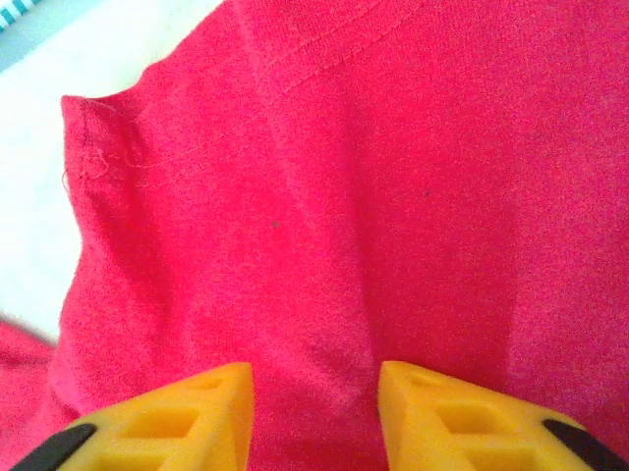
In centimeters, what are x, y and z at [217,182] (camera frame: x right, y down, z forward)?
(-2.7, -1.6, 11.5)

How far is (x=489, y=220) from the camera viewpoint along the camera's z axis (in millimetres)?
87

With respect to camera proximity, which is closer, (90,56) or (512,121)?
(512,121)

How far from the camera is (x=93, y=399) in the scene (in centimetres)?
12.4

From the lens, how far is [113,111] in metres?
0.122

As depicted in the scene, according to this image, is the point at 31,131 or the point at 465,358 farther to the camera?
the point at 31,131

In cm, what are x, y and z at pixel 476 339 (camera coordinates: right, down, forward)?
(3.8, 2.4, 8.9)

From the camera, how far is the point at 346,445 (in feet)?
0.340

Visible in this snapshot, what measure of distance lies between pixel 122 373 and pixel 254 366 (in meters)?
0.048

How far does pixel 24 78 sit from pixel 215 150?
0.115 m

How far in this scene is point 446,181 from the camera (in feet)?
0.294

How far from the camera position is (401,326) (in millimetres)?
95

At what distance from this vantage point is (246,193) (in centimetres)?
11.3

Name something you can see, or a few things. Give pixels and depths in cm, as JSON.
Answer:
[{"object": "stitched hem", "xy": [108, 162], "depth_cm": 11.9}]

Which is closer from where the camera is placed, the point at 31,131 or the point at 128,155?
the point at 128,155

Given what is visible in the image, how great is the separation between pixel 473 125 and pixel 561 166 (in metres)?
0.020

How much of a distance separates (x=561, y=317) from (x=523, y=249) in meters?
0.016

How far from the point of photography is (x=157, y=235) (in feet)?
0.407
